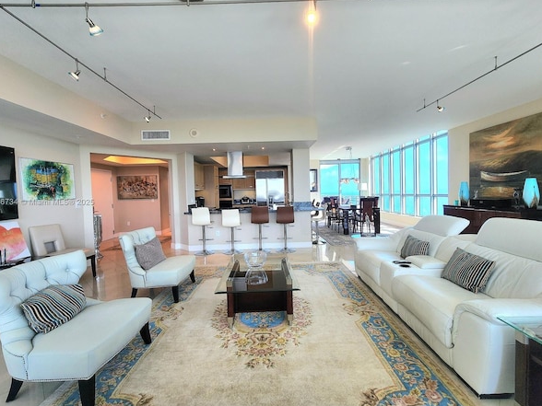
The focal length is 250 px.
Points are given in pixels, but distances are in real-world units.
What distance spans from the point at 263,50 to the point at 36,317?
117 inches

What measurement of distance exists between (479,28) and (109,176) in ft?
28.2

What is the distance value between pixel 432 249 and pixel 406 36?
234 centimetres

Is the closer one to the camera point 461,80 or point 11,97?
point 11,97

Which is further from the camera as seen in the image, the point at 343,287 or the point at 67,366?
the point at 343,287

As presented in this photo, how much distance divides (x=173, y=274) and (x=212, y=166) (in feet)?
20.3

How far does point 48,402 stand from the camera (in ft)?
5.52

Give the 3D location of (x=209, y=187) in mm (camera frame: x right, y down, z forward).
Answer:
(-2151, -550, 8826)

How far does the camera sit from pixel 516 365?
145 centimetres

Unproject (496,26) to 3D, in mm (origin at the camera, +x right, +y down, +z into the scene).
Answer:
(2130, -1674, 2380)

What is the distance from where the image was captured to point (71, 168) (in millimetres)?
4747

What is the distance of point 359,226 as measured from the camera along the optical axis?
9.66 m

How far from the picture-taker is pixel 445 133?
289 inches

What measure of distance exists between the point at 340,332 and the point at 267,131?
387 centimetres

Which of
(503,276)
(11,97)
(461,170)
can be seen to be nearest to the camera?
(503,276)

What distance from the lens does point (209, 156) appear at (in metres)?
7.27

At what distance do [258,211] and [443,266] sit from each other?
12.2 feet

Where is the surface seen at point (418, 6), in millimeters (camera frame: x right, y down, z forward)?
(1221, -1632, 2091)

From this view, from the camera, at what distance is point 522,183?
15.7ft

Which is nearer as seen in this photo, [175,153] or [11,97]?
[11,97]

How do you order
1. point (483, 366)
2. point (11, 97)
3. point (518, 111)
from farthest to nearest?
1. point (518, 111)
2. point (11, 97)
3. point (483, 366)

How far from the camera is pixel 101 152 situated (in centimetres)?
520

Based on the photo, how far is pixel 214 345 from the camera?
2.26 m
